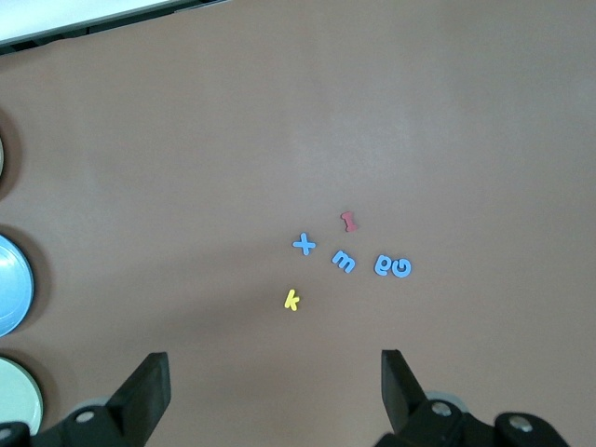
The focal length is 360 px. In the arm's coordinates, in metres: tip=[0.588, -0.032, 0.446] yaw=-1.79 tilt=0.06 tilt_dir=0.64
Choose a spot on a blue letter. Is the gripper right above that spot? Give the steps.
Blue letter: at (342, 258)
Spot straight below the gripper: (303, 240)
Gap right in the picture ≈ 0.064 m
Gap up in the picture ≈ -0.030 m
Picture right, in the arm's axes = (cos(yaw), sin(yaw)) = (cos(-1.79), sin(-1.79)) = (-0.217, -0.976)
Picture up, in the arm's axes = (-sin(yaw), cos(yaw)) = (0.976, -0.217)
Move = gap right · picture right + gap up · picture up = 0.064 · (-0.217, -0.976) + (-0.030) · (0.976, -0.217) = (-0.043, -0.056) m
Goal = tip + move = (0.588, -0.032) + (-0.043, -0.056) = (0.545, -0.088) m
Length of the move = √((-0.043)² + (-0.056)²) = 0.071 m
Lined up (within 0.02 m)? 0.071 ≥ 0.02, so no
